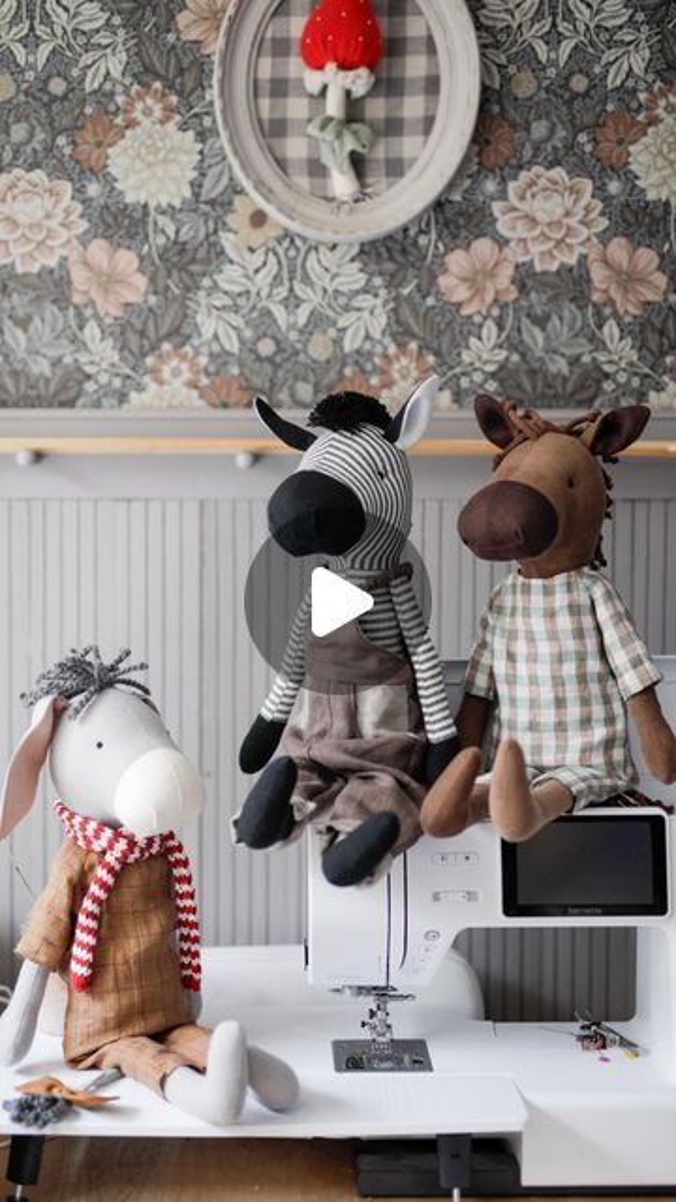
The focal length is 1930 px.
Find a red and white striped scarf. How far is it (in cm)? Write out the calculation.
Position in the image: (104, 881)
Endpoints: (62, 802), (184, 988)
Size in pixels = √((184 - 62)² + (988 - 802)²) = 222 px
True size ≈ 20.6 cm
Depth = focal length · true size / size in pixels = 1930 · 20.6 / 222 = 179.1 cm
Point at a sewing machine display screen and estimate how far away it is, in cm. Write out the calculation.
Position in the image: (588, 868)
Endpoints: (504, 879), (665, 859)
Size in pixels = √((665 - 504)² + (879 - 859)²) = 162 px
True size ≈ 14.9 cm
Depth = focal length · true size / size in pixels = 1930 · 14.9 / 162 = 177.5 cm
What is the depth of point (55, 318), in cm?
210.8
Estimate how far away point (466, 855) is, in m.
1.748
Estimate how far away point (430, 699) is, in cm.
176.8
